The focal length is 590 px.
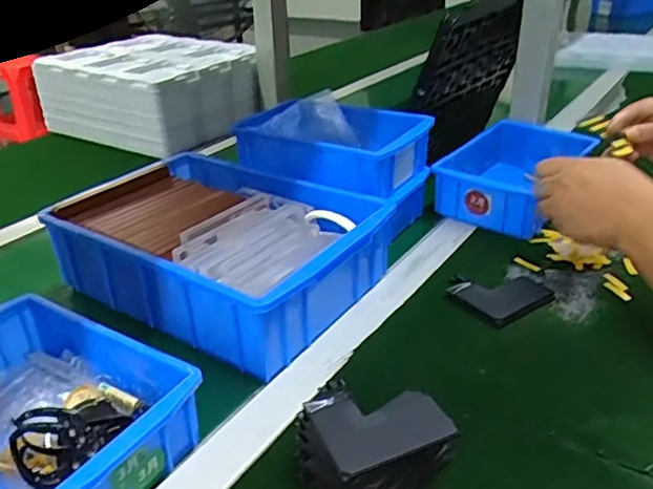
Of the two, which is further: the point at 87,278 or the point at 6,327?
the point at 87,278

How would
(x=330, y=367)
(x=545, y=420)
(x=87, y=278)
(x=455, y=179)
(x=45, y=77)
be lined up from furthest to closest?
(x=45, y=77) > (x=455, y=179) > (x=87, y=278) > (x=330, y=367) > (x=545, y=420)

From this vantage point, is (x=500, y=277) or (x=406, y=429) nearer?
(x=406, y=429)

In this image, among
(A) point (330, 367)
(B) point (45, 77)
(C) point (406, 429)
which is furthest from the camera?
(B) point (45, 77)

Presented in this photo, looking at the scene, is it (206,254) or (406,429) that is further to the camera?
(206,254)

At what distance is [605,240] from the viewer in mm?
504

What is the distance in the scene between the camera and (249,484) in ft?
1.275

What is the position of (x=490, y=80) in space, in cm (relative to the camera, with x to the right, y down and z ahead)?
(23.0, -23.0, 82.9)

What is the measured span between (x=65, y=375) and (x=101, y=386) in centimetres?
3.5

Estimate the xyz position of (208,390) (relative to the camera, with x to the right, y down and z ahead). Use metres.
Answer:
(-0.105, 0.130, 0.525)

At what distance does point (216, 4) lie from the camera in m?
1.484

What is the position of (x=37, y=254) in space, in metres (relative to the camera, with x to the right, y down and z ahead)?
(-0.320, 0.011, 0.656)

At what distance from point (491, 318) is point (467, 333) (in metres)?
0.028

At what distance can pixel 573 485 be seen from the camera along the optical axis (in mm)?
377

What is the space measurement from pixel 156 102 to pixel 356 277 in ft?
1.599

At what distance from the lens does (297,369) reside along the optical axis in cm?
48.0

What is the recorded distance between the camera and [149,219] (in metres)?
0.610

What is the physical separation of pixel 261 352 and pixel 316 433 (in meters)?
0.106

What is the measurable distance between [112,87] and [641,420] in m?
0.822

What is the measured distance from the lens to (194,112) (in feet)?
3.072

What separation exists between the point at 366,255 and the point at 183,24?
3.982 feet

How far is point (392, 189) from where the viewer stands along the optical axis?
615 mm

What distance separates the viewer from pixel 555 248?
658mm
